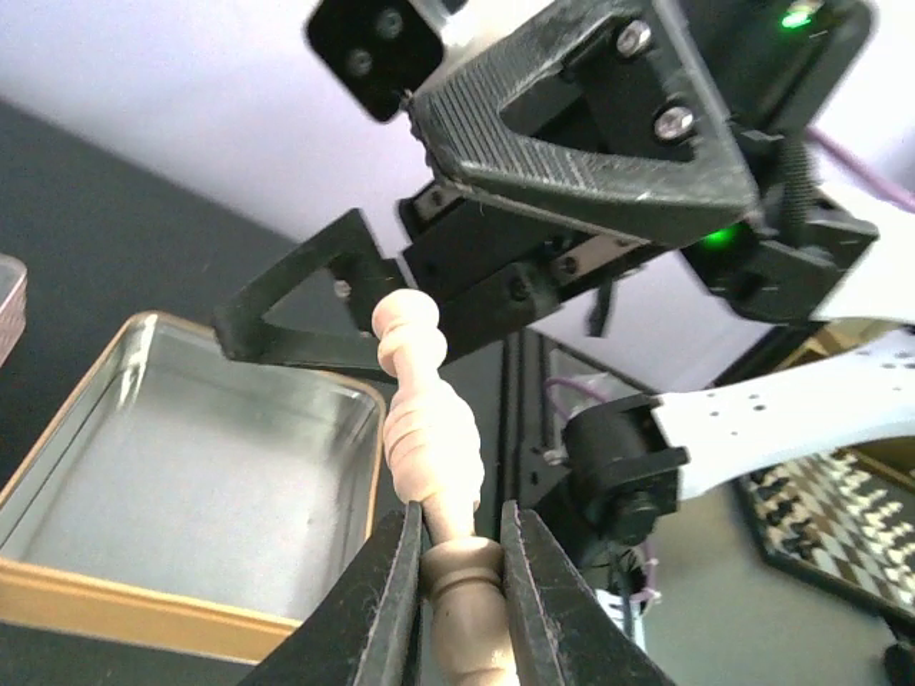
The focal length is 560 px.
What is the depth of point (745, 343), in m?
0.71
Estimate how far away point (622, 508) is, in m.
0.37
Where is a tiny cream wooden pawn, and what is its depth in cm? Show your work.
Location: (431, 425)
Opposite edges: (401, 498), (481, 482)
Size in the image = √((481 − 401)² + (498 − 482)²) = 82 px
True size ≈ 1.4 cm
Distance = focal length × true size ÷ size in the image = 560 × 1.4 ÷ 82 = 9.6 cm
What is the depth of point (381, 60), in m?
0.18
